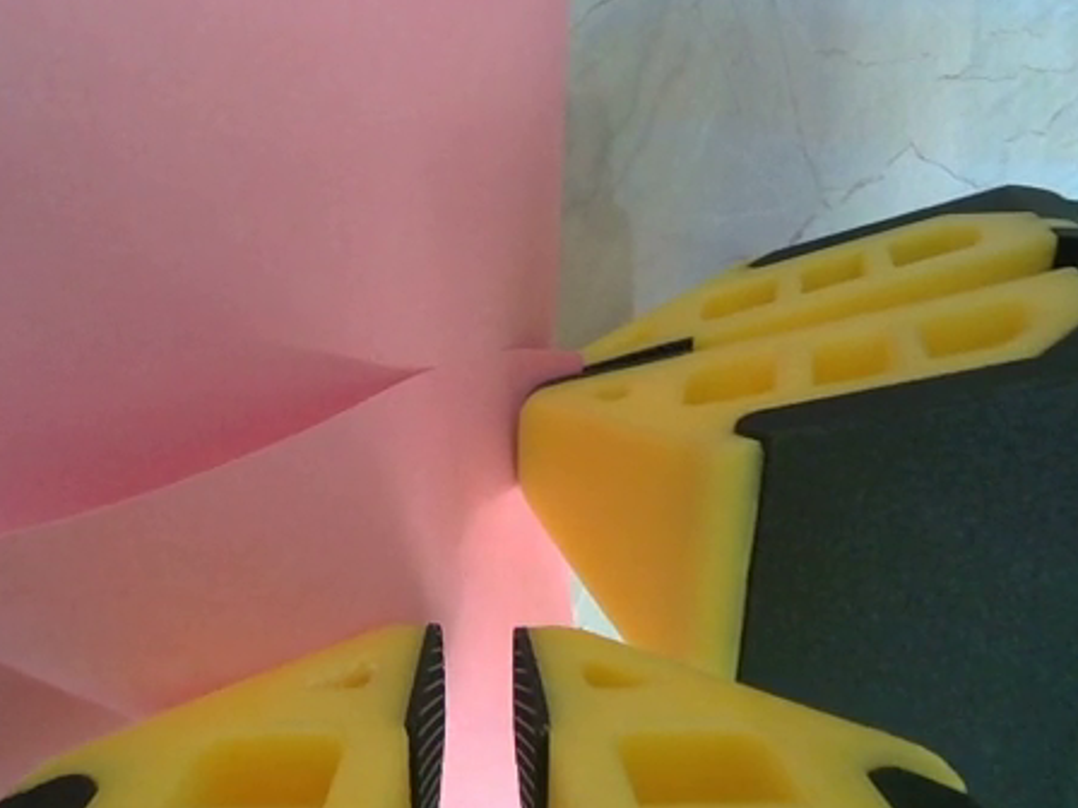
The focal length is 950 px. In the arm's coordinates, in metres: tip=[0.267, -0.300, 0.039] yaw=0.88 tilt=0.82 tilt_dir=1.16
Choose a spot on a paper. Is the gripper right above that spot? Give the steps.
Paper: at (145, 97)
Spot straight below the gripper: (350, 598)
Offset right in the image ≈ -0.018 m
Offset up in the image ≈ 0.055 m
Image right, in the arm's axes = (cos(yaw), sin(yaw)) = (cos(0.88), sin(0.88)) = (0.637, 0.771)
Image up, in the arm's axes = (-sin(yaw), cos(yaw)) = (-0.771, 0.637)
Move = offset right × image right + offset up × image up = -0.018 × (0.637, 0.771) + 0.055 × (-0.771, 0.637) = (-0.054, 0.021) m
New position = tip + move = (0.267, -0.300) + (-0.054, 0.021) = (0.213, -0.279) m
Length of the move = √((-0.054)² + 0.021²) = 0.058 m
Lined up (within 0.02 m)? 0.058 ≥ 0.02, so no
